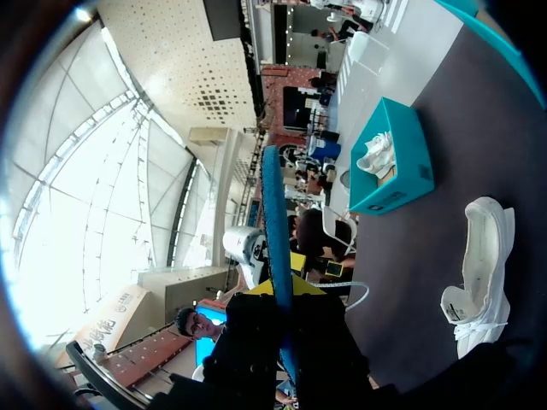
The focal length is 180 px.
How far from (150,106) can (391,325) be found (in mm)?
9267

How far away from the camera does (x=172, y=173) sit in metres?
6.713

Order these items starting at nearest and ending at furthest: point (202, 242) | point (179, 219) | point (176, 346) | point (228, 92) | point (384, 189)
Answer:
point (384, 189) → point (176, 346) → point (228, 92) → point (179, 219) → point (202, 242)

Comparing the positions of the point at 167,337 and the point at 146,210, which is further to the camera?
the point at 146,210

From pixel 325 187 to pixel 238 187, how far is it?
4501 mm

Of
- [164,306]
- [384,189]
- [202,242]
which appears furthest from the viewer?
[202,242]

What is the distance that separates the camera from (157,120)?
5.725 metres

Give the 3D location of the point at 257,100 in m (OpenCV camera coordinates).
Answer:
(-1.152, -4.427, 6.235)

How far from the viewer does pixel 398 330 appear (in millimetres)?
373

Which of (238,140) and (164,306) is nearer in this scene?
(164,306)

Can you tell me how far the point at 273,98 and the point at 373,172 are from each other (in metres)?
7.057

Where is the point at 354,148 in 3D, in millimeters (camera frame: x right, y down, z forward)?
(308, -280, 741)

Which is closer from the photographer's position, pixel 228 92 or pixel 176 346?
pixel 176 346

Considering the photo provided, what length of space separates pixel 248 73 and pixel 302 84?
2.055m

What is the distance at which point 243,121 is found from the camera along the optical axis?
23.320 feet

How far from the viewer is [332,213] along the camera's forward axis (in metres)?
2.001

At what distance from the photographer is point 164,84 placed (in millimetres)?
4656

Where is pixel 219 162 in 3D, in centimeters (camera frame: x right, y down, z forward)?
(-303.6, -214.3, 756.6)

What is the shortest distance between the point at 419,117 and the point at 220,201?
795.4 cm

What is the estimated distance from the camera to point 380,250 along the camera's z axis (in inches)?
25.10

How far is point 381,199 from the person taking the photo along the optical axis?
0.518 metres

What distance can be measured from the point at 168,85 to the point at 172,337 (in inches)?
330.09

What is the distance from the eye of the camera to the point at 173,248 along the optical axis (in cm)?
665.8
